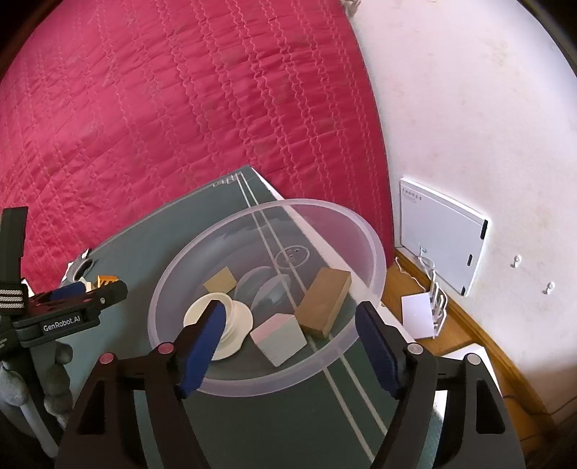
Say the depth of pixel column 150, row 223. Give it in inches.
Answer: 19.9 inches.
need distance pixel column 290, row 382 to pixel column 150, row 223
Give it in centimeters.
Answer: About 55.8 centimeters.
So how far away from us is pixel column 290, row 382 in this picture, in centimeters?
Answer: Maybe 10.5 centimeters.
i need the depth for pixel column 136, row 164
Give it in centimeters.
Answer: It's 51.9 centimeters away.
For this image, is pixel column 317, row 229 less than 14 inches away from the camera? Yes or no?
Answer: Yes
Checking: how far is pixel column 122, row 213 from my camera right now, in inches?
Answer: It's roughly 22.1 inches from the lens.
